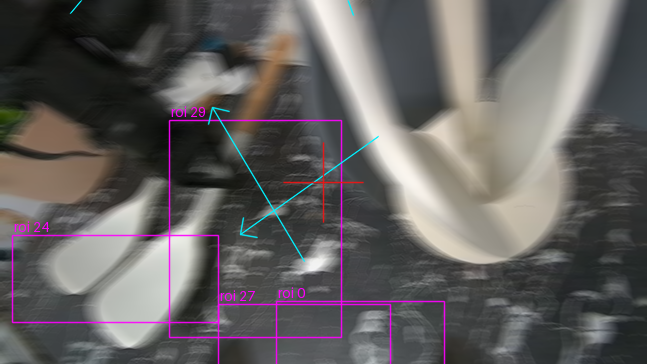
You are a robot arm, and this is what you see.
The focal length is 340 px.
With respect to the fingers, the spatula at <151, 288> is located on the left.
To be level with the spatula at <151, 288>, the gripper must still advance 19.1 centimeters.
